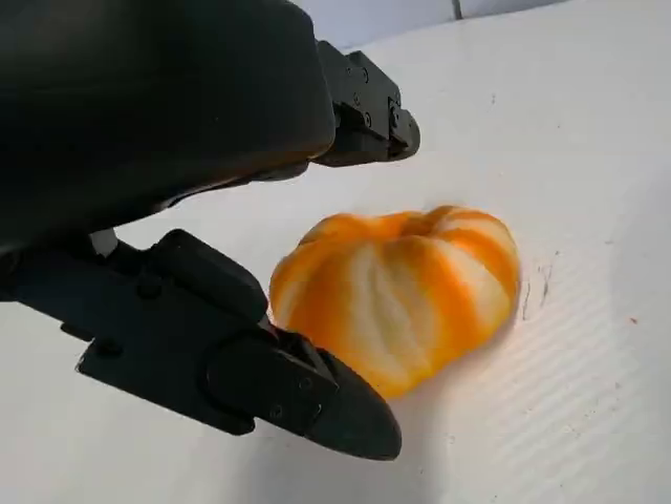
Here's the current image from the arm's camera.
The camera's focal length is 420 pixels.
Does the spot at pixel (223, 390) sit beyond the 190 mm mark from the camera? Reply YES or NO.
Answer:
NO
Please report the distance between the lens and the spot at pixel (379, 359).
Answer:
approximately 152 mm
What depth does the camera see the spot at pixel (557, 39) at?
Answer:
approximately 340 mm
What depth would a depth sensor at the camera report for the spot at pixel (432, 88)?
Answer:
approximately 360 mm
